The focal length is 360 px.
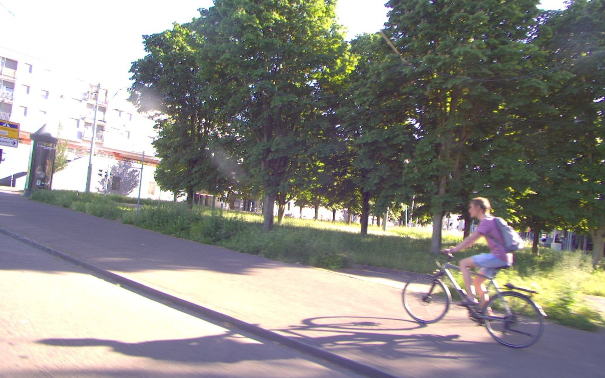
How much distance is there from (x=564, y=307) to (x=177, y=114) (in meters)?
23.3

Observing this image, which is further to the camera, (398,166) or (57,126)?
(57,126)

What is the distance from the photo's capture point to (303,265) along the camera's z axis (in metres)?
9.16

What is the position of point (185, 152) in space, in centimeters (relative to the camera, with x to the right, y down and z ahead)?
(-721, -215, 2226)

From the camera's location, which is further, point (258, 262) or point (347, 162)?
point (347, 162)

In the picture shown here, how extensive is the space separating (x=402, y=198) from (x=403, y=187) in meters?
0.46

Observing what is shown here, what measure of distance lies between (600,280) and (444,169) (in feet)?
23.6

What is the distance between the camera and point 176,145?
22553 mm

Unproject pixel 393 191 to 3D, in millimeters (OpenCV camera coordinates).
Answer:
(4181, 130, 16364)

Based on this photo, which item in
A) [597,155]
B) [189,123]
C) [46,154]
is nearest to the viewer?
[597,155]

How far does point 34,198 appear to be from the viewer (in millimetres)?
22872

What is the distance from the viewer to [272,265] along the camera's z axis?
8.61m

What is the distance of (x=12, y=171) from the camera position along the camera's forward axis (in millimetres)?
42380

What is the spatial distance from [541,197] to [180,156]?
67.4ft

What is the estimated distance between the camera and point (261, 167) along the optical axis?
18.9 m

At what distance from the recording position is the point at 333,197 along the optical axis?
2509cm

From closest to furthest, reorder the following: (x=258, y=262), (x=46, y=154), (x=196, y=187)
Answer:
1. (x=258, y=262)
2. (x=196, y=187)
3. (x=46, y=154)

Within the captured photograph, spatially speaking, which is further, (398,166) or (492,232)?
(398,166)

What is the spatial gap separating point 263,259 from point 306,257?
3.83 ft

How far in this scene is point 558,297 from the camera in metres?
6.56

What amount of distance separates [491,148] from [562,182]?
14.6 ft

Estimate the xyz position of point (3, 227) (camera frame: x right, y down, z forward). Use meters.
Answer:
(-8.75, 1.09, 10.50)

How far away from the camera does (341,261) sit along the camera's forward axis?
10369mm
